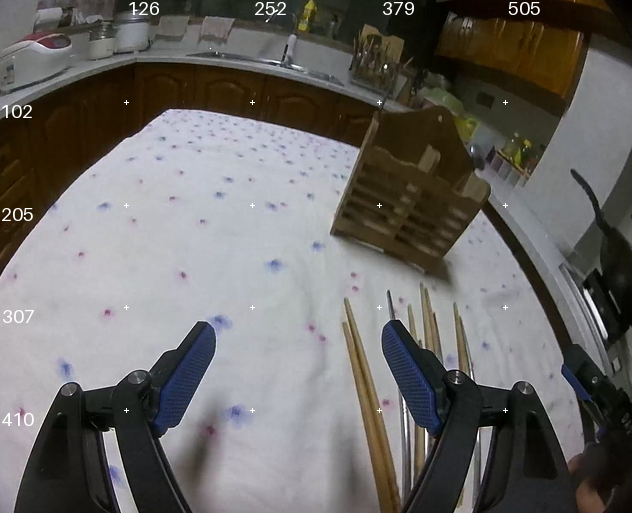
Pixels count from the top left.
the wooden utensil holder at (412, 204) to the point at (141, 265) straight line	27.0 centimetres
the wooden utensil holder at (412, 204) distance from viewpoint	26.6 centimetres
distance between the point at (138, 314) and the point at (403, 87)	180.8 centimetres
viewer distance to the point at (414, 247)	30.2 centimetres
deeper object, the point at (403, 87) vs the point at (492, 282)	The point at (403, 87)
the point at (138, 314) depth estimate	16.4 centimetres
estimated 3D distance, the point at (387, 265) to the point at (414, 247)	3.9 centimetres
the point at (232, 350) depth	17.6 centimetres
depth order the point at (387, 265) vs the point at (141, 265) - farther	The point at (387, 265)
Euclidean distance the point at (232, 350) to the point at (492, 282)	39.6 centimetres
